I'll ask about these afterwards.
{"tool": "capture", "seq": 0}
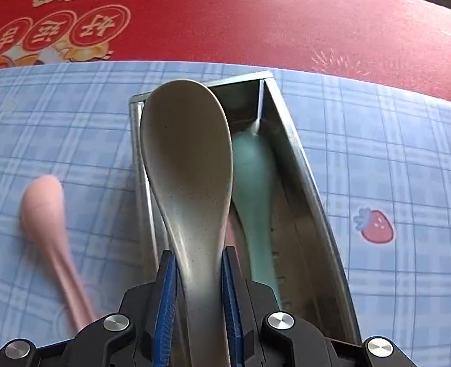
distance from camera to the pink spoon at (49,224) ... 7.3 inches
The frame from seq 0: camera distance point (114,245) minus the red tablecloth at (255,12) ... -4.4 inches
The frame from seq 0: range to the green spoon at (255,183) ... 7.6 inches
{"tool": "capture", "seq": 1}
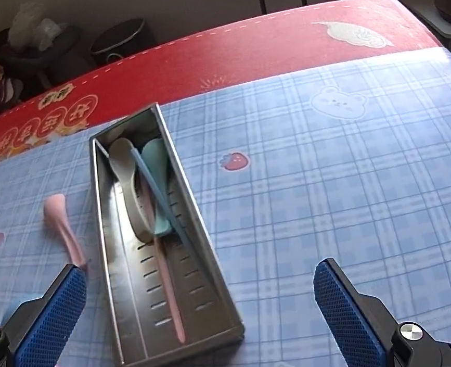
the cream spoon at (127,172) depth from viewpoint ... 13.7 inches
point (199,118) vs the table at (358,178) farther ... point (199,118)
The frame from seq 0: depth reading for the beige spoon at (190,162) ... 5.2 inches
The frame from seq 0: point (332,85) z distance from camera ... 10.0 inches
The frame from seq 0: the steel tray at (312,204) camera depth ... 6.5 inches
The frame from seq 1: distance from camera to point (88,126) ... 18.4 inches
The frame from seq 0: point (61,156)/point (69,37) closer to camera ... point (61,156)
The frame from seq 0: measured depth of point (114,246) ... 7.7 inches
